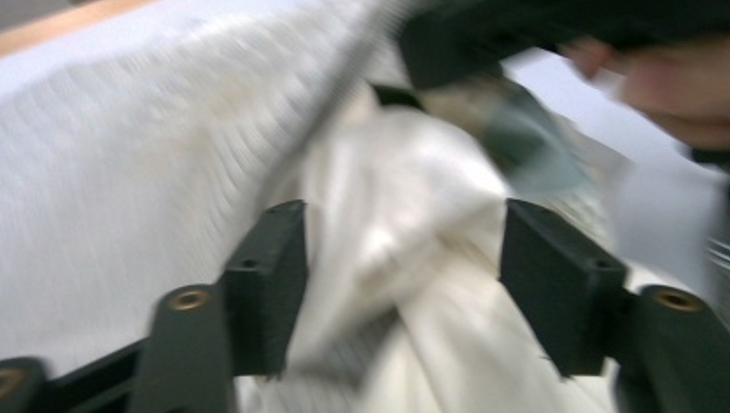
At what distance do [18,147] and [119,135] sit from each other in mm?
59

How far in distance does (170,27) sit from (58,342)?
289 mm

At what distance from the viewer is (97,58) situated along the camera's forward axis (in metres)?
0.306

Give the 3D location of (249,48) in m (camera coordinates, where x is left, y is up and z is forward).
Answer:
(0.098, 0.135, 0.322)

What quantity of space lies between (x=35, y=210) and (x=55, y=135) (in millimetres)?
66

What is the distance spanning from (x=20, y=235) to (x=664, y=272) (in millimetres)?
336

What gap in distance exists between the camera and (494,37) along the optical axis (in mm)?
121

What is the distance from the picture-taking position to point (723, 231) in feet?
0.698

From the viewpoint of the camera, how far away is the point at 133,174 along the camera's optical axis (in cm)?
22.7

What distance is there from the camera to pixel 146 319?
171 mm

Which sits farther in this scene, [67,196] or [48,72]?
[48,72]

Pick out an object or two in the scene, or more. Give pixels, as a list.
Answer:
- garment (405,198)

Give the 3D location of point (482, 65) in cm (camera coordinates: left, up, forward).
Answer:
(-4.0, 4.8, 12.9)

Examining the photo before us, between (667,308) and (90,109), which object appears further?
(90,109)

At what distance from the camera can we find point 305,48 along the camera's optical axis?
0.322 m

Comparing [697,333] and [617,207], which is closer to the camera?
[697,333]

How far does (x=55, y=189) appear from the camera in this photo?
0.712 feet

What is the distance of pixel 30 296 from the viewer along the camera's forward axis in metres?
0.176
